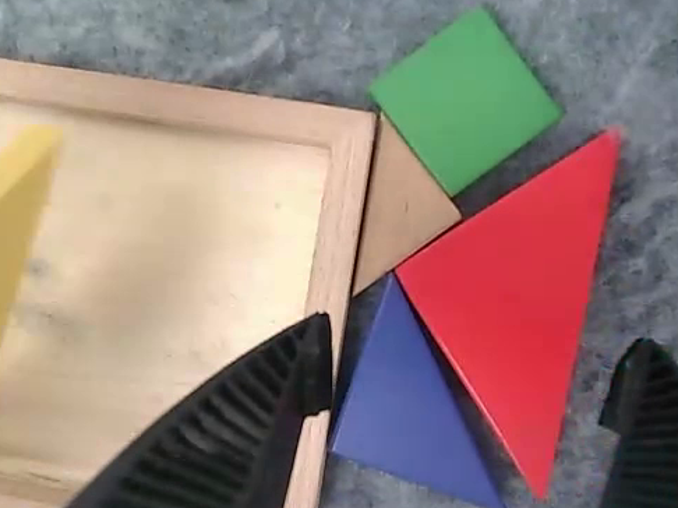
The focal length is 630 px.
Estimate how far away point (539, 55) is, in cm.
16.7
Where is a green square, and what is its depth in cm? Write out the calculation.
Pixel: (465, 101)
Endpoints: (406, 144), (522, 59)
Span in pixels = √((522 − 406)² + (144 − 59)²) = 144 px
Real span ≈ 3.6 cm
Depth = focal length × real span ÷ span in pixels = 630 × 3.6 ÷ 144 = 15.8 cm
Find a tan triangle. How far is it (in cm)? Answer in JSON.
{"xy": [399, 200], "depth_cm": 16.5}
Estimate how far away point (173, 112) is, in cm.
16.5
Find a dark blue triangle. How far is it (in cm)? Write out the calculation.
Pixel: (406, 405)
Endpoints: (330, 447), (453, 389)
Span in pixels = √((453 − 330)² + (447 − 389)²) = 136 px
Real span ≈ 3.5 cm
Depth = focal length × real span ÷ span in pixels = 630 × 3.5 ÷ 136 = 16.2 cm
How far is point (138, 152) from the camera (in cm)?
17.2
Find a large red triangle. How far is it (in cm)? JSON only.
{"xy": [518, 306], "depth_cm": 15.8}
